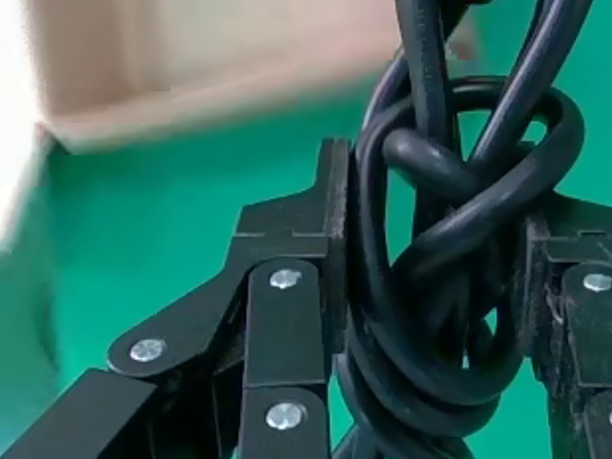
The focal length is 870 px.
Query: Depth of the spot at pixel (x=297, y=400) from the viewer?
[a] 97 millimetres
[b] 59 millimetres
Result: [a] 97 millimetres
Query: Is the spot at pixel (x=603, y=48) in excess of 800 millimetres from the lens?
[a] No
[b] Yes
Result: [a] No
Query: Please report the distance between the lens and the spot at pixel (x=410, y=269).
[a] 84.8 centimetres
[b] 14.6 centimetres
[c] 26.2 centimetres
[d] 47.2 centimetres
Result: [b] 14.6 centimetres
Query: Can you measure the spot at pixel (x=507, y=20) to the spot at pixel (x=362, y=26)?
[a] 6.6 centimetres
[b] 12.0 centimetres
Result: [a] 6.6 centimetres
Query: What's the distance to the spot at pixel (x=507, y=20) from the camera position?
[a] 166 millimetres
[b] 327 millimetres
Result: [b] 327 millimetres
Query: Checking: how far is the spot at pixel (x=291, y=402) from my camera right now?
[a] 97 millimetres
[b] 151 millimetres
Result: [a] 97 millimetres
